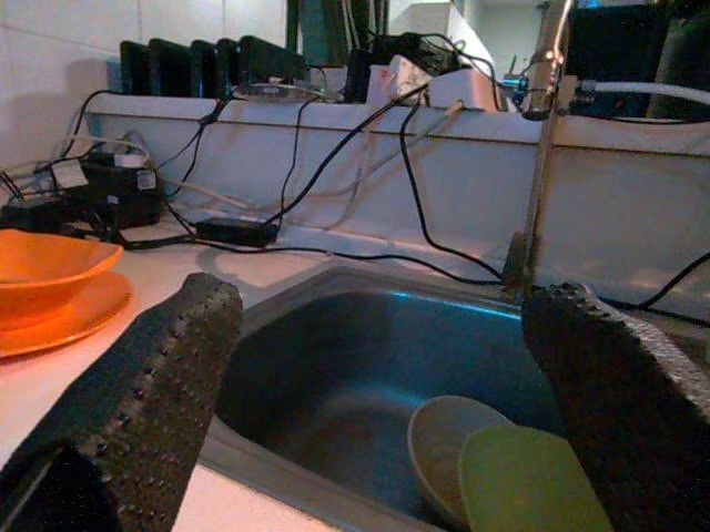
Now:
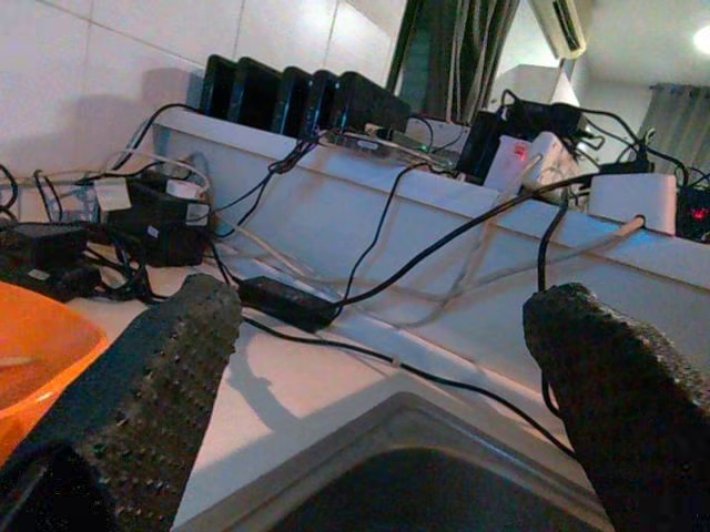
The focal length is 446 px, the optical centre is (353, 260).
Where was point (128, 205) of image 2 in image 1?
[85, 181]
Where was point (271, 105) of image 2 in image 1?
[186, 76]
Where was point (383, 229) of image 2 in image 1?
[298, 155]
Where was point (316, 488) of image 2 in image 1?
[280, 315]
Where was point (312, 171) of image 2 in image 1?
[232, 122]
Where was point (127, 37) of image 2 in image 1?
[41, 36]
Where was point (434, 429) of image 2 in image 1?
[359, 281]
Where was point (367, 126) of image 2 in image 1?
[271, 79]
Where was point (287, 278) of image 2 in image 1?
[233, 216]
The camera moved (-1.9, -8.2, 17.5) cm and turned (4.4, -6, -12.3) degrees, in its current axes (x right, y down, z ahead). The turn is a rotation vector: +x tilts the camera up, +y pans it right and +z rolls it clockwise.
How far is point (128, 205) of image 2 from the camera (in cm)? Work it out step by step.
Same point in image 1: (85, 181)
Lens distortion: small
Without the rotation = (85, 181) rotated by (-4.4, 6, 12.3) degrees = (165, 172)
Shift in x = 165 - 128 = 37 px
Pixels from centre = 165 - 353 = -188 px
Depth = (focal length * move right - pixels from centre * move ahead) / shift = (446 * (-1.9) - (-188) * 17.5) / 37 = (-847.4 - (-3290)) / 37 = 2442.6 / 37 = 66.0 cm
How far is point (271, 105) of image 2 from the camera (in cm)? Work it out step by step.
Same point in image 1: (186, 76)
Lens distortion: small
Without the rotation = (186, 76) rotated by (-4.4, 6, 12.3) degrees = (278, 95)
Shift in y = 95 - 105 = -10 px
Pixels from centre = 95 - 260 = -165 px
Depth = (focal length * move down - pixels from centre * move ahead) / shift = (446 * (-8.2) - (-165) * 17.5) / (-10) = (-3657.2 - (-2887.5)) / (-10) = -769.7 / (-10) = 77.0 cm
